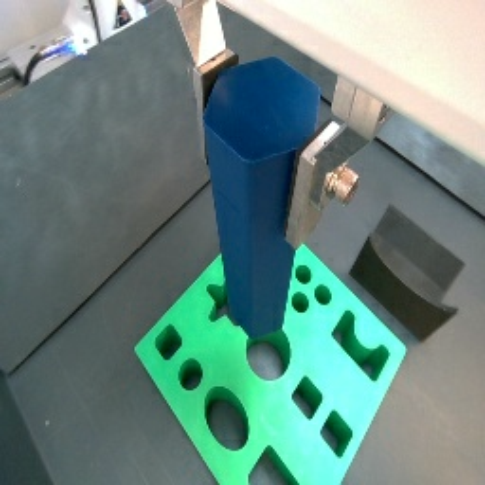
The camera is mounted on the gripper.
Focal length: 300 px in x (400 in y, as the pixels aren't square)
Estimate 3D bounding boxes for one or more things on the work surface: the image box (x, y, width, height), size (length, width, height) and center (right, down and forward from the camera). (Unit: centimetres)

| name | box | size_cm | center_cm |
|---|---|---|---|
| black curved block | [350, 207, 114, 132] | [11.9, 10.9, 6.4] | [23.9, 2.4, 42.7] |

